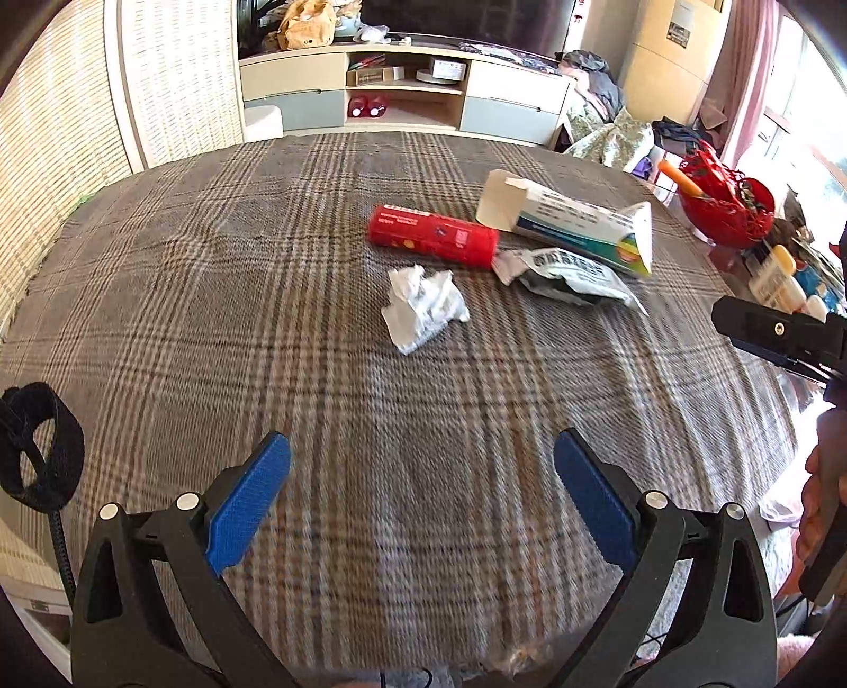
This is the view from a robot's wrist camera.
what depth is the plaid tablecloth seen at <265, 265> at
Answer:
roughly 8.5 inches
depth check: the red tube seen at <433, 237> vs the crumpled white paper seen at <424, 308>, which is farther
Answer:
the red tube
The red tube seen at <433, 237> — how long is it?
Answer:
roughly 3.7 inches
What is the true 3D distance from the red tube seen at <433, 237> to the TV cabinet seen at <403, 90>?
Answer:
roughly 57.5 inches
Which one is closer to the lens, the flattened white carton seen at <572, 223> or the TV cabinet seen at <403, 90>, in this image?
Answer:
the flattened white carton
